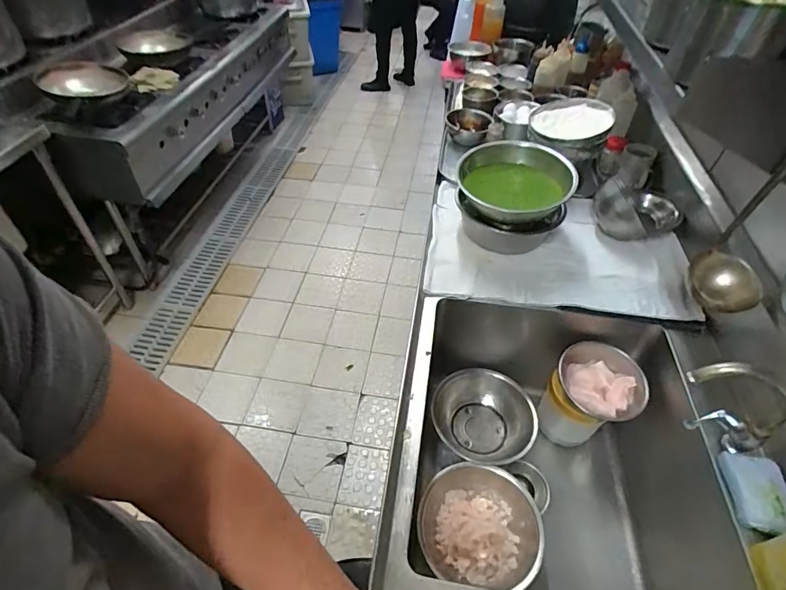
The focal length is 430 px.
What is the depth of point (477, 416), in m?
0.985
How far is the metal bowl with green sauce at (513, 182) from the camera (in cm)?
100.3
